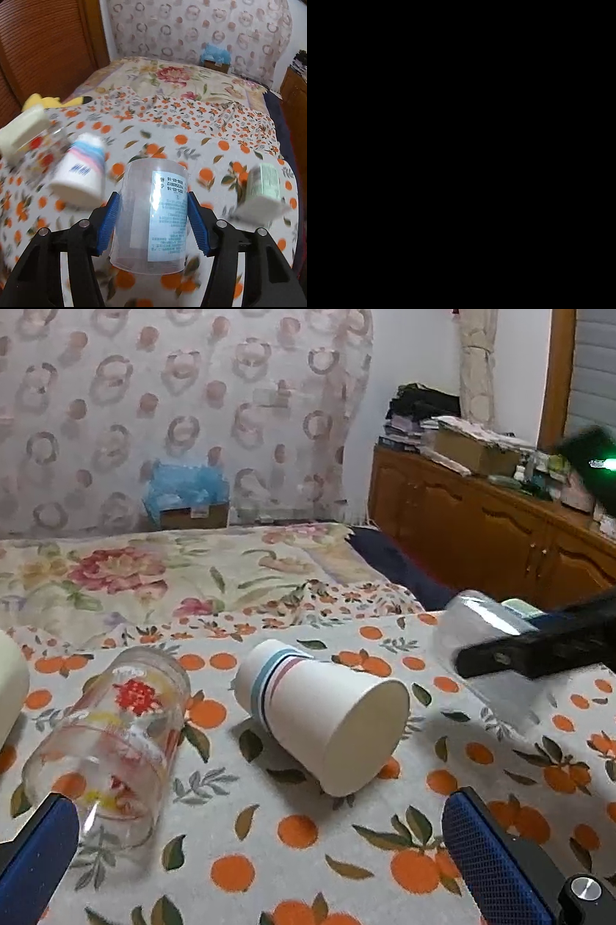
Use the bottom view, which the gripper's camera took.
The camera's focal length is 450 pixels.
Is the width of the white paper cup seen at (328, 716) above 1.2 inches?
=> Yes
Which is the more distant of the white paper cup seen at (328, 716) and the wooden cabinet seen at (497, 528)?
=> The wooden cabinet
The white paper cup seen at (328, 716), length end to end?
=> 4.0 inches
